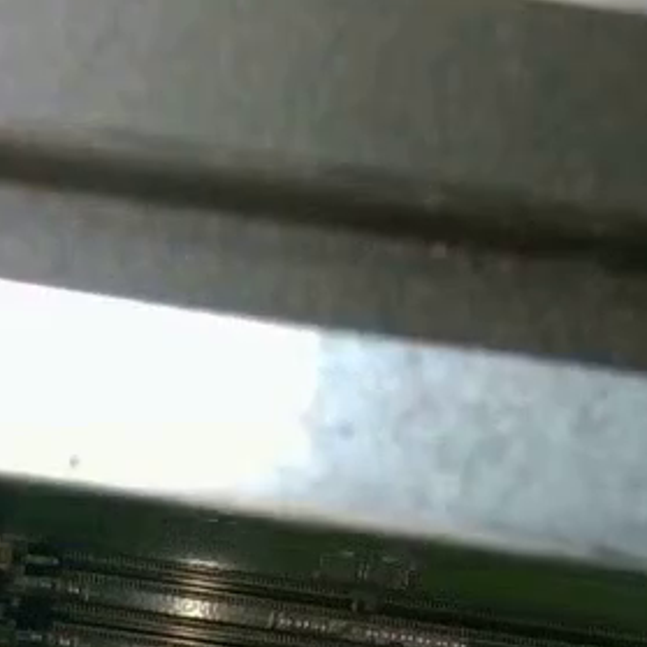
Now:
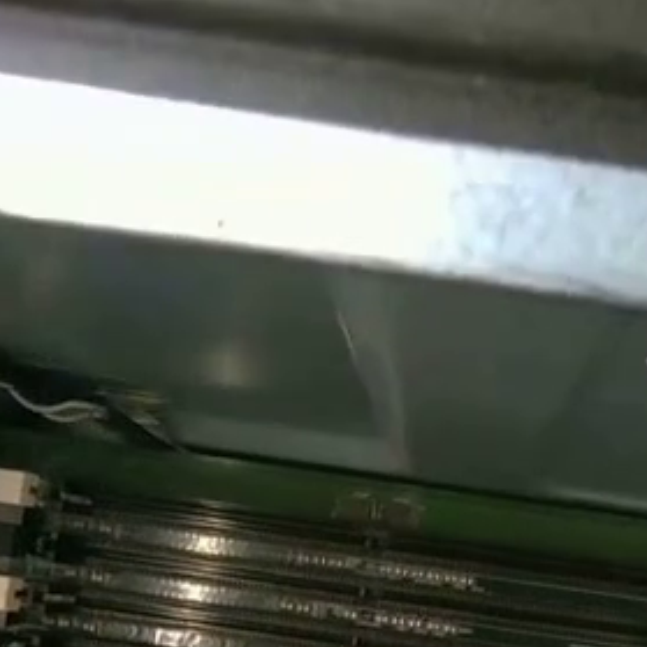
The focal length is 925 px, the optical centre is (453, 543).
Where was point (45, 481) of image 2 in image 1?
[6, 543]
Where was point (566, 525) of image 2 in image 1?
[566, 586]
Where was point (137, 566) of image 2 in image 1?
[107, 631]
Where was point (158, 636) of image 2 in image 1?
out of view
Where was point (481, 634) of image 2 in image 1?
out of view
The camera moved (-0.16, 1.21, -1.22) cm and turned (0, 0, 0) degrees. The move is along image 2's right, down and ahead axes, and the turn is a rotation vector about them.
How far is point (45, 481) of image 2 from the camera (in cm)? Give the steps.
In image 1: (6, 543)
Lens distortion: small
With the camera's turn undone = (6, 543) rotated by (0, 0, 0) degrees = (6, 543)
Shift in y = 543 - 481 = 62 px
Pixels from centre = 543 - 543 = 0 px
Depth = (focal length * move down - pixels from centre * move ahead) / shift = (925 * 1.21 - 0 * (-1.22)) / 62 = (1119.25 - 0) / 62 = 1119.25 / 62 = 18.1 cm
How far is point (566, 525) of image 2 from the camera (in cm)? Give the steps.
In image 1: (566, 586)
Lens distortion: small
With the camera's turn undone = (566, 586) rotated by (0, 0, 0) degrees = (566, 586)
Shift in y = 586 - 525 = 61 px
Pixels from centre = 586 - 543 = 43 px
Depth = (focal length * move down - pixels from centre * move ahead) / shift = (925 * 1.21 - 43 * (-1.22)) / 61 = (1119.25 - (-52.46)) / 61 = 1171.71 / 61 = 19.2 cm
